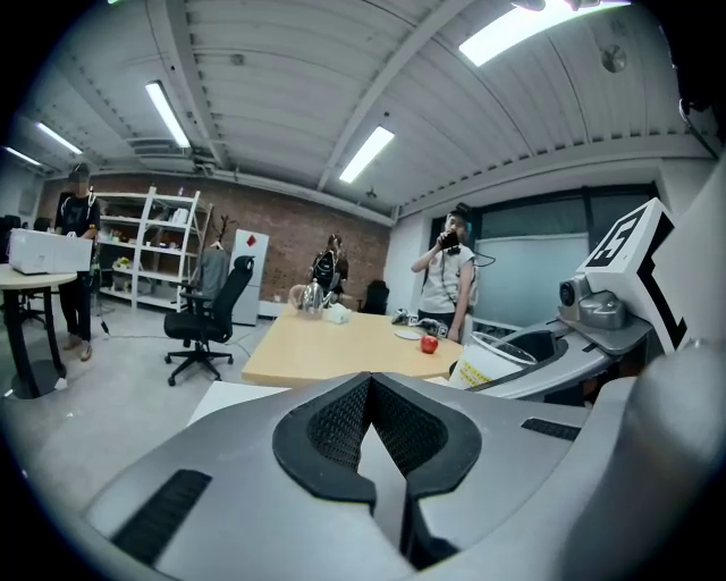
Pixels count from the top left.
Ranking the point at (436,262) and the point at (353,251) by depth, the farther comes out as the point at (353,251).
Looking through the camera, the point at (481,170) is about 6.1 feet away.
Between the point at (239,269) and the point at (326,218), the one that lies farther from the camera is the point at (326,218).
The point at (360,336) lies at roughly 2.6 feet from the camera.
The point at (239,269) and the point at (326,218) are 7.9 feet apart.
